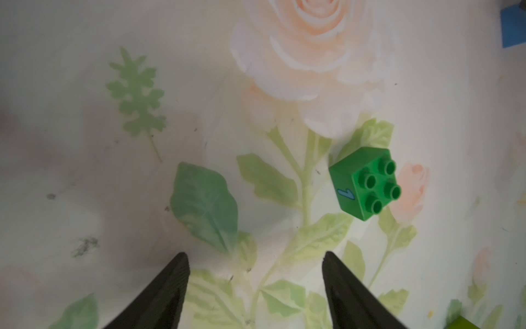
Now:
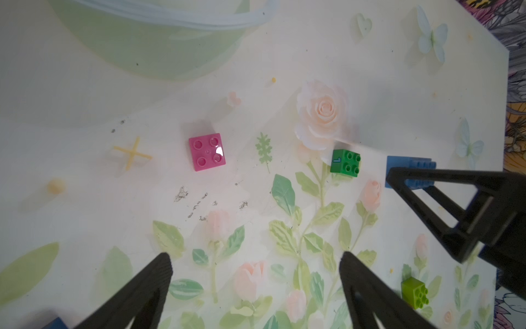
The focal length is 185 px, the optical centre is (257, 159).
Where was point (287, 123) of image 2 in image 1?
[209, 27]
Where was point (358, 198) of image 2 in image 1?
hidden
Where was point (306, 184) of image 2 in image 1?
[267, 181]
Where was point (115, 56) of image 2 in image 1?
out of view
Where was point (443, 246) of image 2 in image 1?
moved
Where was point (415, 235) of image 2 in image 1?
[475, 251]
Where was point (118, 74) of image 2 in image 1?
out of view
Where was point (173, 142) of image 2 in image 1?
out of view
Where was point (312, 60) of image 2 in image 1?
out of view
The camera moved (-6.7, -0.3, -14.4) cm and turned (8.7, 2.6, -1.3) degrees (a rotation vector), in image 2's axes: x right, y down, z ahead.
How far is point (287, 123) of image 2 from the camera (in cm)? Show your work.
In image 1: (209, 27)
Lens distortion: small, but non-square pixels can throw off triangulation
Estimated depth ≈ 24.3 cm
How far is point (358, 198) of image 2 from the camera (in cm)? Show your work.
In image 1: hidden, so can't triangulate
Estimated depth ≈ 28.5 cm
